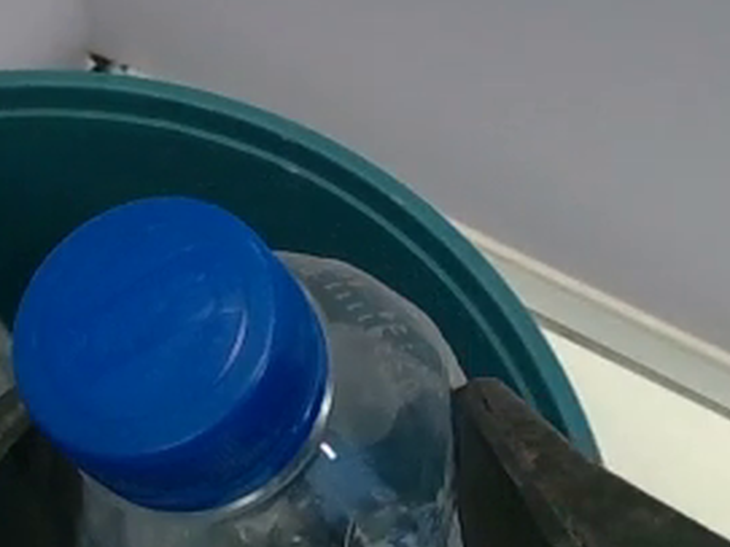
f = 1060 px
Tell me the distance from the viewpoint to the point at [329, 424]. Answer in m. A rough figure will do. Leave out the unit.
0.13
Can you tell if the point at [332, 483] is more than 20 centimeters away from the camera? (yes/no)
No.
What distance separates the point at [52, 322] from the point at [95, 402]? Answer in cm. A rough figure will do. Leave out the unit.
1
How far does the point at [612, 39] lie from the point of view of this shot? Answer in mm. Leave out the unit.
458
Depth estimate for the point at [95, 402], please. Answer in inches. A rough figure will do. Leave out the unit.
4
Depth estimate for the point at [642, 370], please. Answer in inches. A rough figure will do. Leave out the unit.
23
